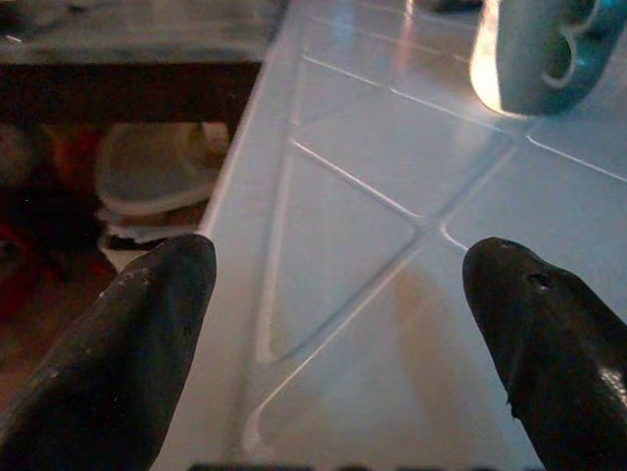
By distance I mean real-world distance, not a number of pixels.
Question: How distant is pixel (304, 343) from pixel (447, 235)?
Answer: Around 3.0 inches

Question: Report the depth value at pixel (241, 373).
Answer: Around 4.5 inches

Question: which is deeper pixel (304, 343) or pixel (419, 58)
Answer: Pixel (419, 58)

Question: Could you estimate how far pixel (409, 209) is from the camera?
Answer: Around 6.9 inches

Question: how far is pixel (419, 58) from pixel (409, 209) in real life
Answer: Around 7.7 inches

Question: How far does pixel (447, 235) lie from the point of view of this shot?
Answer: Around 6.4 inches

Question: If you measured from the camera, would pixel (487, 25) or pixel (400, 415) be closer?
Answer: Pixel (400, 415)

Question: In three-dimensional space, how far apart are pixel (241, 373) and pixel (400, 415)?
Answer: Around 1.8 inches

